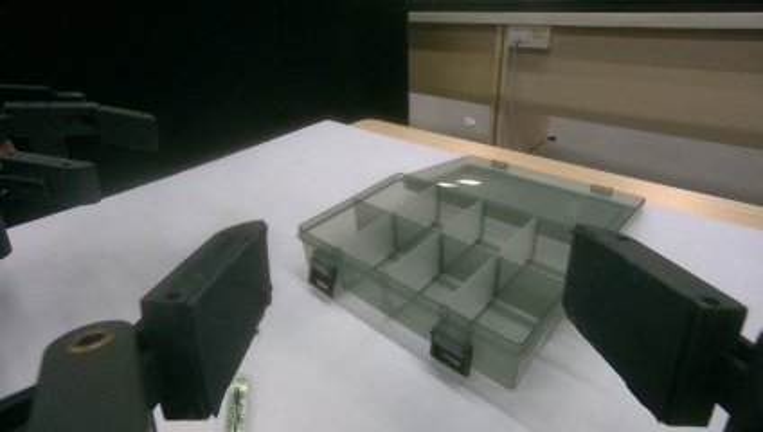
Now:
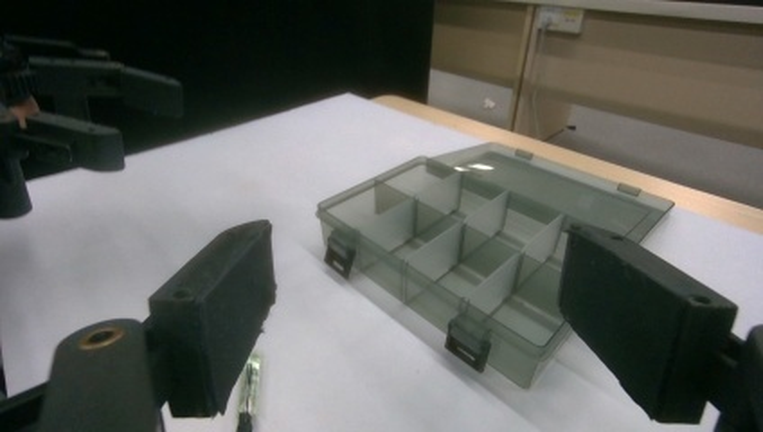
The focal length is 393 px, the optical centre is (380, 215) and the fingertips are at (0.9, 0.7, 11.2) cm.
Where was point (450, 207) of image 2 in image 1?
[430, 220]
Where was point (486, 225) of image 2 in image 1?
[465, 234]
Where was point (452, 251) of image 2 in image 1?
[433, 261]
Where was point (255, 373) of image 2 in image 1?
[242, 397]
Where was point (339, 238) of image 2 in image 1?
[321, 257]
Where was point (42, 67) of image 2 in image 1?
[17, 110]
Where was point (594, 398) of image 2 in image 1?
[579, 393]
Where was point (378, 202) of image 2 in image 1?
[358, 220]
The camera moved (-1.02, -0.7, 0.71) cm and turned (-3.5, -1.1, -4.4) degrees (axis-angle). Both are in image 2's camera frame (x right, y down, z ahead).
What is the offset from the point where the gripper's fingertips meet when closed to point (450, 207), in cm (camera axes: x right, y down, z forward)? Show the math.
In image 1: (430, 220)
Lens distortion: small
Corrected for the turn = (430, 220) rotated by (3.5, 1.1, 4.4) degrees = (438, 200)
Parallax in x = 438 - 450 = -12 px
Pixels from centre = 438 - 380 = 58 px
Depth = (focal length × move right - pixels from centre × move ahead) / parallax = (393 × (-1.02) - 58 × 0.71) / (-12) = (-400.86 - 41.18) / (-12) = -442.04 / (-12) = 36.8 cm
Right of the camera = (x - centre x) × depth / focal length = (450 - 380) × 36.8 / 393 = 6.6 cm
Down from the camera = (y - centre y) × depth / focal length = (207 - 215) × 36.8 / 393 = -0.7 cm
Offset = (right, down, depth) - fingertips = (6.6, -0.7, 36.8) - (0.9, 0.7, 11.2) = (5.7, -1.4, 25.6) cm
Is that point where the fingertips would close? no
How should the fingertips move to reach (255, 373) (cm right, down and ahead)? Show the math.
In image 1: (242, 397)
Lens distortion: small
Corrected for the turn = (242, 397) rotated by (3.5, 1.1, 4.4) degrees = (242, 357)
Parallax in y = 357 - 373 = -16 px
Pixels from centre = 357 - 215 = 142 px
Depth = (focal length × move down - pixels from centre × move ahead) / parallax = (393 × (-0.7) - 142 × 0.71) / (-16) = (-275.1 - 100.82) / (-16) = -375.92 / (-16) = 23.5 cm
Right of the camera = (x - centre x) × depth / focal length = (255 - 380) × 23.5 / 393 = -7.5 cm
Down from the camera = (y - centre y) × depth / focal length = (373 - 215) × 23.5 / 393 = 9.4 cm
Offset = (right, down, depth) - fingertips = (-7.5, 9.4, 23.5) - (0.9, 0.7, 11.2) = (-8.4, 8.7, 12.3) cm
Is that point where the fingertips would close? no
